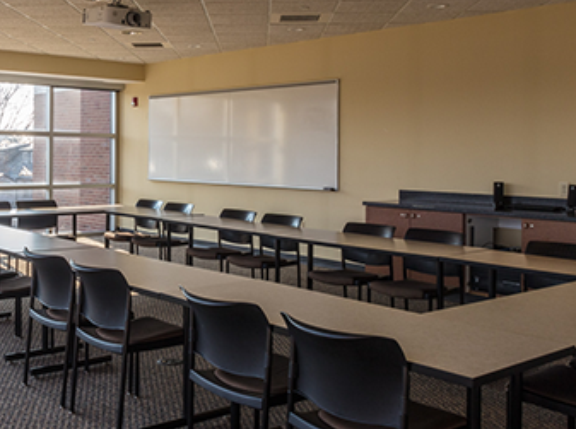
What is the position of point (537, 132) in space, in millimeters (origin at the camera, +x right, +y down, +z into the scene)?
(2541, -887, 7465)

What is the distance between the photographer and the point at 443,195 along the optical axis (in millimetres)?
8185

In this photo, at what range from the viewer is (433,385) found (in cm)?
469

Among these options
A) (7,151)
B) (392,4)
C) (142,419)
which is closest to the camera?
(142,419)

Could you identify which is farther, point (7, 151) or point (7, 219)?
point (7, 151)

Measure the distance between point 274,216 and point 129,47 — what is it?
3678 mm

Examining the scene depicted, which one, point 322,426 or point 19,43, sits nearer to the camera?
point 322,426

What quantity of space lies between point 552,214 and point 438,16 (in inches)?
96.8

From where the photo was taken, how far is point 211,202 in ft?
35.6

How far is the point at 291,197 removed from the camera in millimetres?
9787

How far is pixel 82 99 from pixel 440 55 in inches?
248

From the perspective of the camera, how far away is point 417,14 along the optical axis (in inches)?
296

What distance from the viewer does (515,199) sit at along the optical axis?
7613 millimetres

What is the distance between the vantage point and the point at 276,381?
3.10 meters

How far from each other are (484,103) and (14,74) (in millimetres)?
6858

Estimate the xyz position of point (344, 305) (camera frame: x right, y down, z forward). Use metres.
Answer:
(0.26, 0.44, 3.46)

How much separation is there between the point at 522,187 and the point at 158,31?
456 centimetres

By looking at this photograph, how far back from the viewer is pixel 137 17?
19.1 ft

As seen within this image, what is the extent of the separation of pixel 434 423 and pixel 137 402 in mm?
2020

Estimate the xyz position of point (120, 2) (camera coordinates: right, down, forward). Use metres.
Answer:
(-1.61, -2.04, 6.11)

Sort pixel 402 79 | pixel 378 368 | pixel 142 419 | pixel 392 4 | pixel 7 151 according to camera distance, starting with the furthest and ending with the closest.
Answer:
pixel 7 151 > pixel 402 79 > pixel 392 4 > pixel 142 419 > pixel 378 368

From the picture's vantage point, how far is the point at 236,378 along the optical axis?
3135 millimetres

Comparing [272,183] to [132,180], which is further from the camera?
[132,180]
